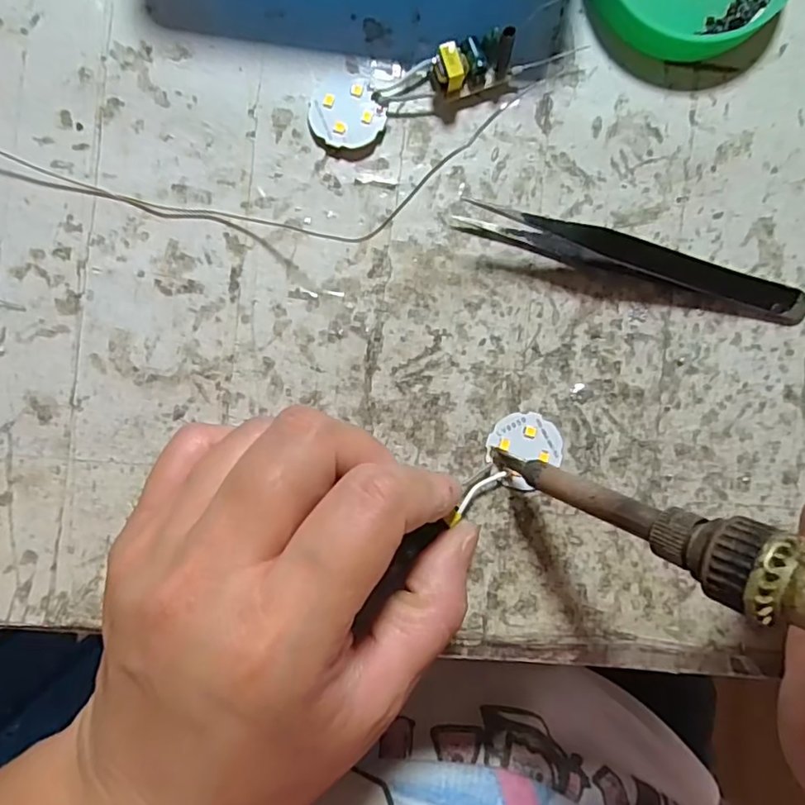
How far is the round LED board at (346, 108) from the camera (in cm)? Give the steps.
Edge pixels: (306, 113), (386, 113)
True size ≈ 2.5 cm
Apparent size = 386 - 306 = 80 px
Focal length ≈ 580 px
Depth = focal length * true size / apparent size = 580 * 2.5 / 80 = 18.1 cm
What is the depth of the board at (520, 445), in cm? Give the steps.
Edge pixels: (507, 485), (561, 435)
True size ≈ 2.3 cm
Apparent size = sqrt((561 - 507)^2 + (485 - 435)^2) = 74 px
Depth = focal length * true size / apparent size = 580 * 2.3 / 74 = 18.0 cm
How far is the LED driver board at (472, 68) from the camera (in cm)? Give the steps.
Edge pixels: (429, 76), (511, 56)
True size ≈ 2.6 cm
Apparent size = sqrt((511 - 429)^2 + (76 - 56)^2) = 84 px
Depth = focal length * true size / apparent size = 580 * 2.6 / 84 = 18.0 cm
